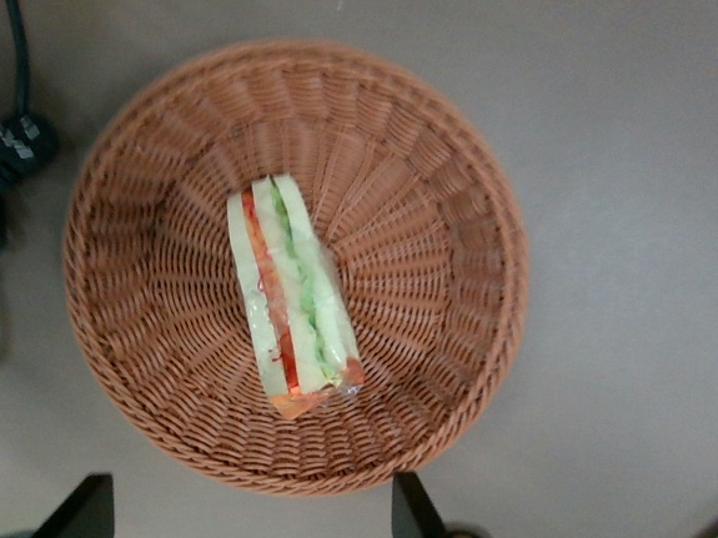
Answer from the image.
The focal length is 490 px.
(1) Not the length, the width: how wide is the basket? Give it in metres. Digits only.
Solution: 0.291
(2) What's the spatial distance between the basket at pixel (443, 169) and the sandwich at pixel (290, 295)? Give it in metres. Digits only.
Solution: 0.127
